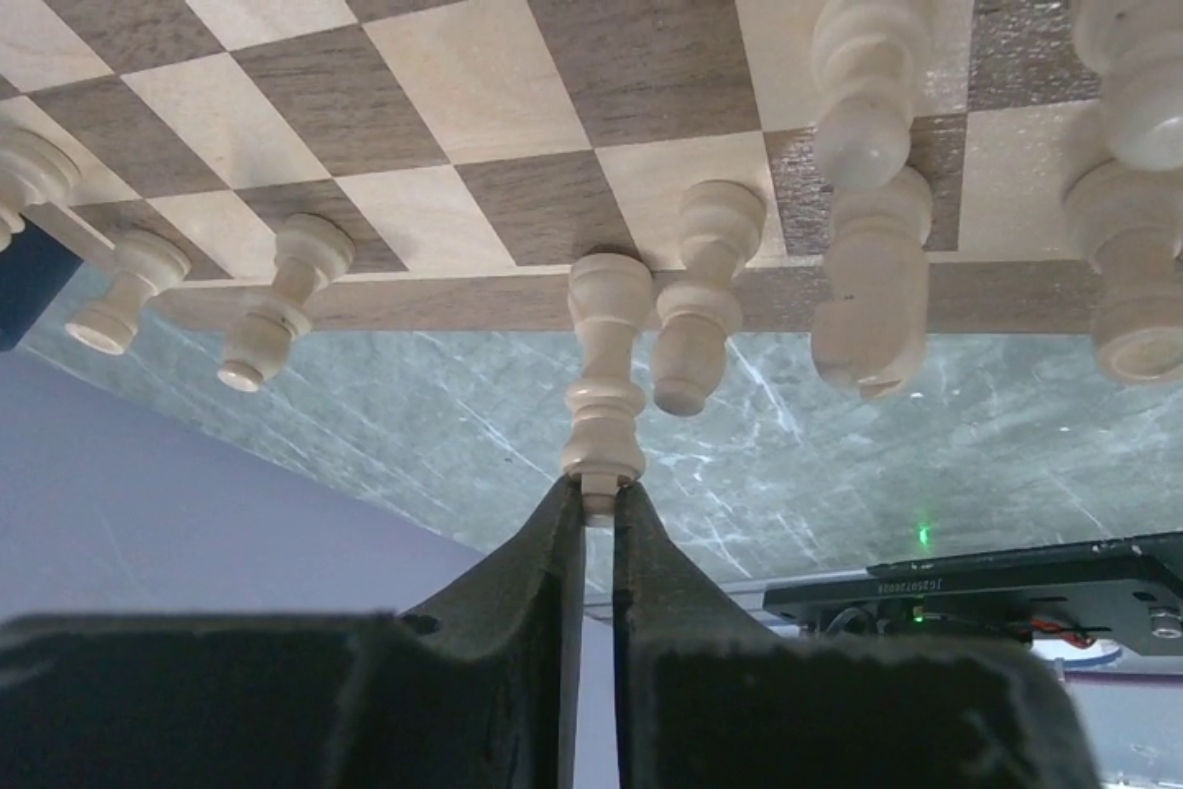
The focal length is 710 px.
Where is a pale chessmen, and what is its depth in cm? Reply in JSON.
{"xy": [316, 250], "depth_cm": 16.1}
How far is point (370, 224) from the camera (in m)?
0.161
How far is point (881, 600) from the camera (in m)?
0.362
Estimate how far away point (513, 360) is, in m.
0.251
